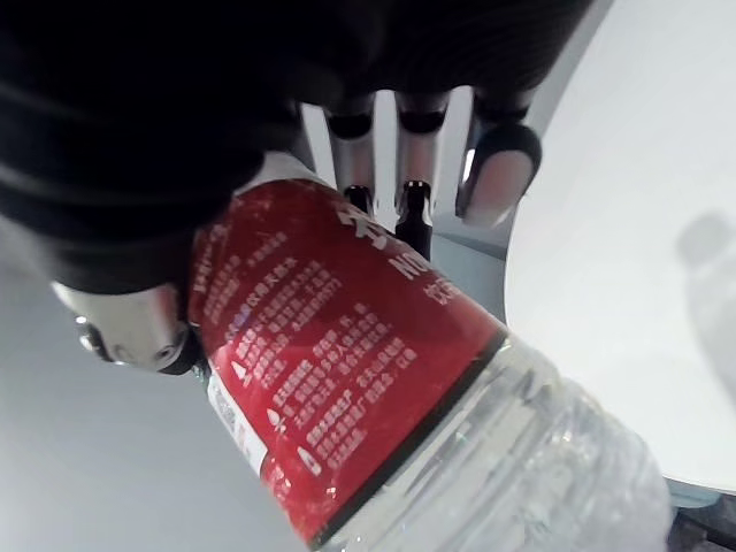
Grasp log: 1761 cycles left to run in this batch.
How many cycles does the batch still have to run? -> 1761 cycles
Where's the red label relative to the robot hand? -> The red label is wrapped around the bottle, right next to the hand's fingers.
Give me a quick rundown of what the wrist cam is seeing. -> A black and silver robotic hand is holding a clear plastic bottle with a red label printed in white Chinese text. The bottle is tilted across the frame. Behind it are a white surface on the right and a plain grey area at lower left.
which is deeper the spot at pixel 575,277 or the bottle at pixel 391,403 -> It's the spot at pixel 575,277.
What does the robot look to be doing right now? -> It seems to be gripping a bottle, perhaps to pick it up or move it.
